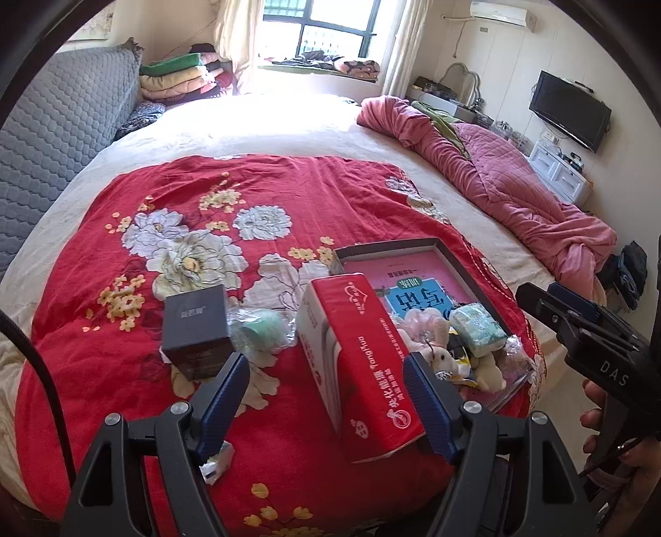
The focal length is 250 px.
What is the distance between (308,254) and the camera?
39.8 centimetres

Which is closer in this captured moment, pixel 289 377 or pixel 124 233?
pixel 289 377

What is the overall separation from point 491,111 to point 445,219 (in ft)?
8.486

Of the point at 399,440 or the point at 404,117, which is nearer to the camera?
the point at 399,440

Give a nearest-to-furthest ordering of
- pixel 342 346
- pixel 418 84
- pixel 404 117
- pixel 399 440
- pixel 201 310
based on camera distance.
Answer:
1. pixel 399 440
2. pixel 342 346
3. pixel 201 310
4. pixel 404 117
5. pixel 418 84

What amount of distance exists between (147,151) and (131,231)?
0.483 metres

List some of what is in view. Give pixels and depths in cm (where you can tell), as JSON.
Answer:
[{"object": "grey padded headboard", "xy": [50, 145]}, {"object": "red flowered cover", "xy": [186, 198], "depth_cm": 45.1}, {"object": "black box", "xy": [196, 326], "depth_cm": 22.5}, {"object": "bunched pink quilt", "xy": [517, 194], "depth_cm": 63.0}, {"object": "long red tissue pack", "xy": [360, 351], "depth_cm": 21.3}, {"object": "small white packet", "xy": [215, 459]}]

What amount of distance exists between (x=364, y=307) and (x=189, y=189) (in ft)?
1.519

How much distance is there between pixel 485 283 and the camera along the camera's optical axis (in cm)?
43.4

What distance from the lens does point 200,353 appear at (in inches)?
8.83

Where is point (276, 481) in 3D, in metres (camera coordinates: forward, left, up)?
(0.193, 0.050, -0.189)

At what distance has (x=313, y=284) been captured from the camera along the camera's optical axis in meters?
0.251

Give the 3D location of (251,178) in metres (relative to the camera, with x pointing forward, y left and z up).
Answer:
(0.528, 0.177, 0.255)

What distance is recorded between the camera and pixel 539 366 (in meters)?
0.318

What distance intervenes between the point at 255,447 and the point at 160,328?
196mm

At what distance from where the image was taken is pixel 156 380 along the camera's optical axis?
9.14 inches

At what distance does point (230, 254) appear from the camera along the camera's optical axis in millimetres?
371

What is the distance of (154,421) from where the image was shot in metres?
0.064
